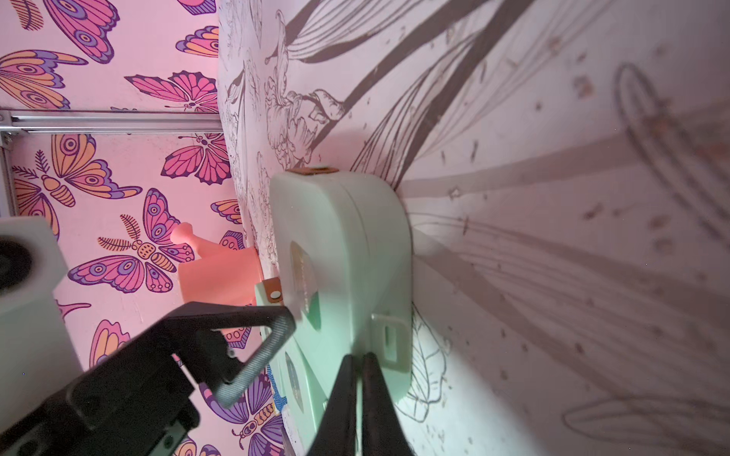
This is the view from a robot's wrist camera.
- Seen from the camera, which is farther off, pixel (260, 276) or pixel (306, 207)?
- Pixel (260, 276)
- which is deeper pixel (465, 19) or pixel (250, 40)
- Pixel (250, 40)
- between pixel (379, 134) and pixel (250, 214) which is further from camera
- Pixel (250, 214)
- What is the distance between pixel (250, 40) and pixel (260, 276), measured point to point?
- 0.329 m
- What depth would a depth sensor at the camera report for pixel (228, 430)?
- 0.597 m
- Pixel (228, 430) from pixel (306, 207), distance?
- 0.721 m
